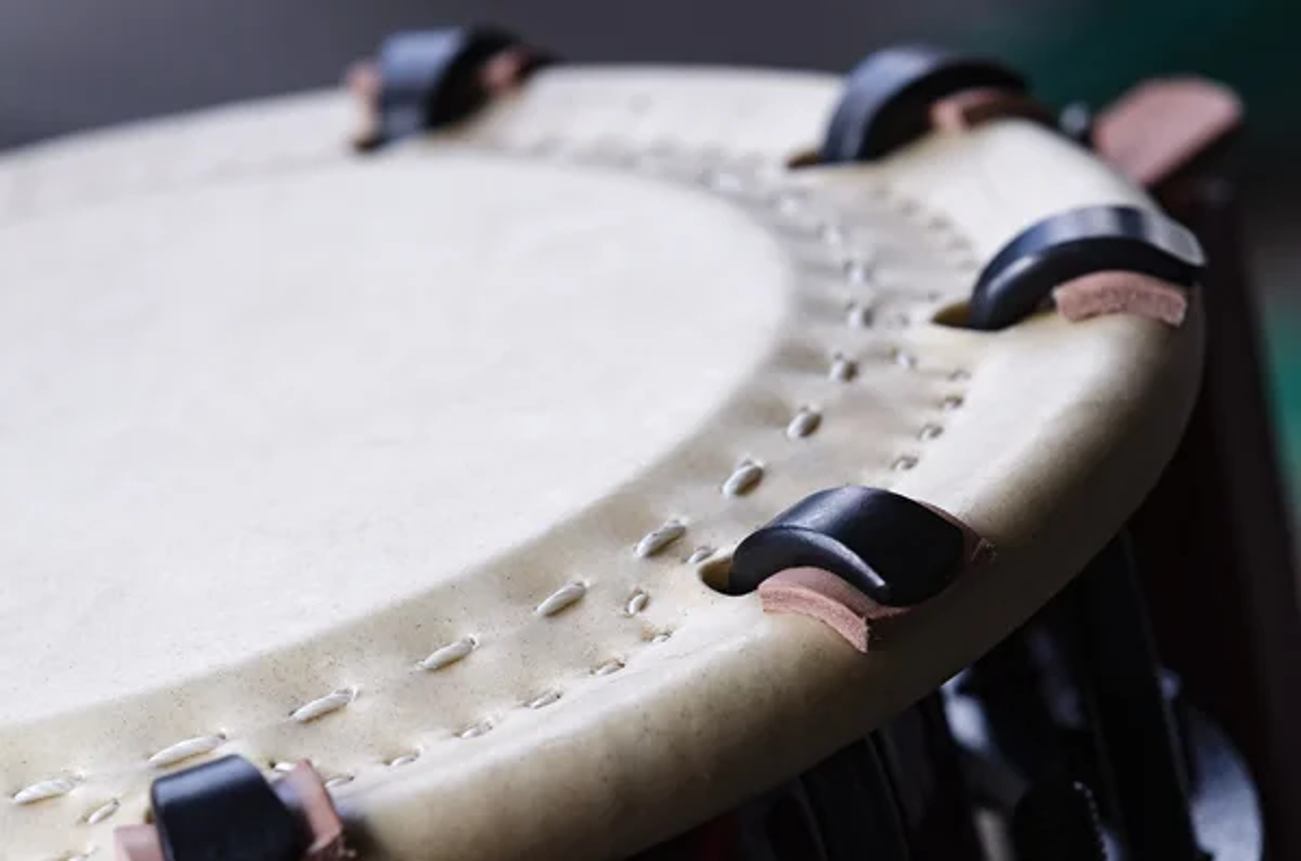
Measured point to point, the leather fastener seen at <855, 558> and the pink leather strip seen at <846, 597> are 0.6cm apart.
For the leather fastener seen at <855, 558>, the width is 2.5cm.
